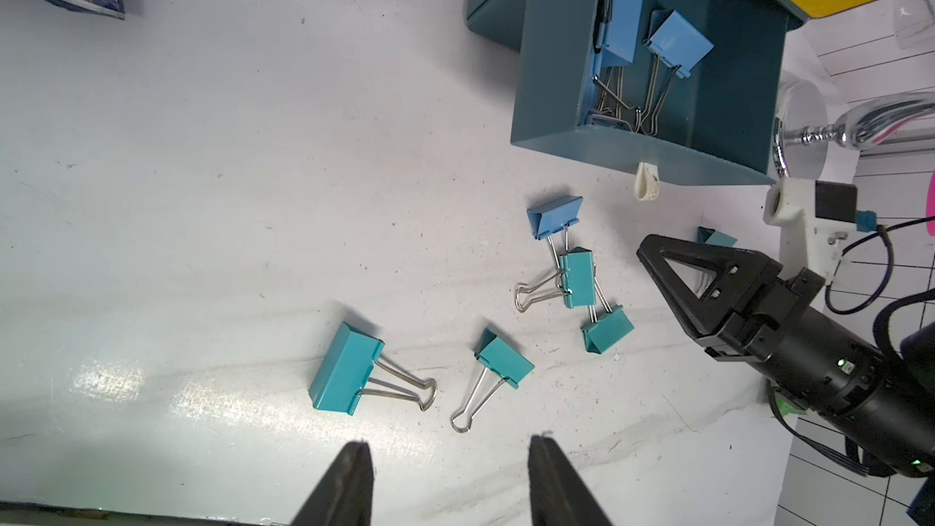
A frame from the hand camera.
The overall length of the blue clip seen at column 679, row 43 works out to 0.05 m.
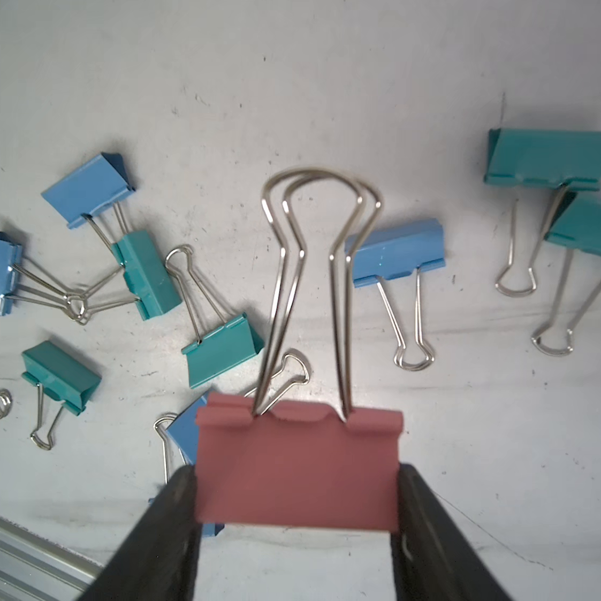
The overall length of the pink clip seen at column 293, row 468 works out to 0.05 m.
